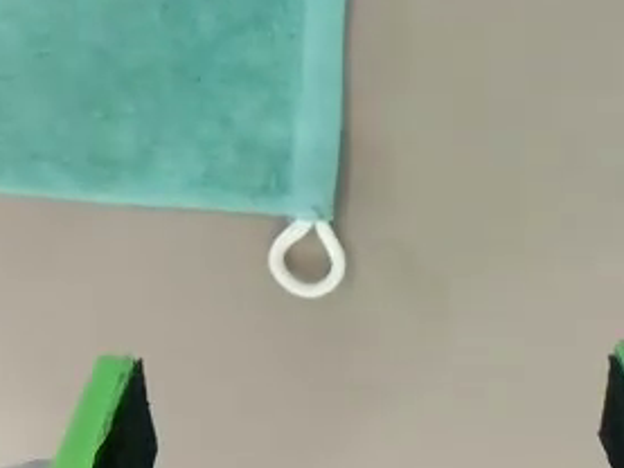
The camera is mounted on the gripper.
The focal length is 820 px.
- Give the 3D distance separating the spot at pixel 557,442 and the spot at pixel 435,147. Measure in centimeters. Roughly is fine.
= 13
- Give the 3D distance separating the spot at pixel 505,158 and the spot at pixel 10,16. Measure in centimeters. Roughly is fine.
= 20
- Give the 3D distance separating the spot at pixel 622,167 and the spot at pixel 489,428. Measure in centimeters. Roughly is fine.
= 12
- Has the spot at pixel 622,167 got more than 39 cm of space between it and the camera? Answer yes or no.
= no
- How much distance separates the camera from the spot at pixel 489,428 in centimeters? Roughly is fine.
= 33
